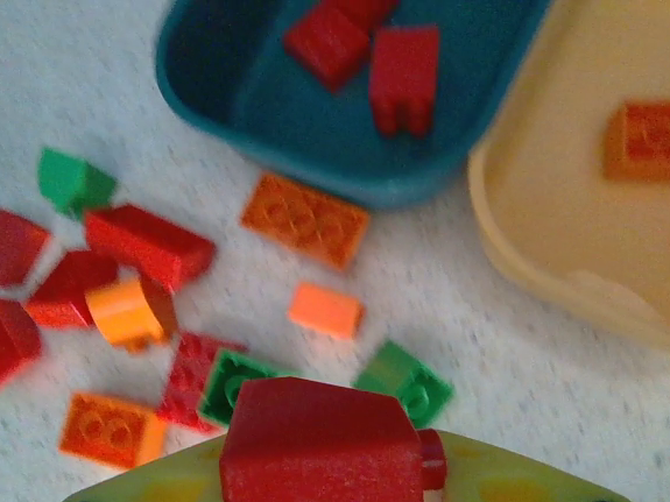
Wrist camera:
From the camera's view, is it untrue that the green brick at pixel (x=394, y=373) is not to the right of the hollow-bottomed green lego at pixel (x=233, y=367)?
yes
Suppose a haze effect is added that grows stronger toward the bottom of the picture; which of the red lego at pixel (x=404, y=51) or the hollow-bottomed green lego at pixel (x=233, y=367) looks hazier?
the hollow-bottomed green lego
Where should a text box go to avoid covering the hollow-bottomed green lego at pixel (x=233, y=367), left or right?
right
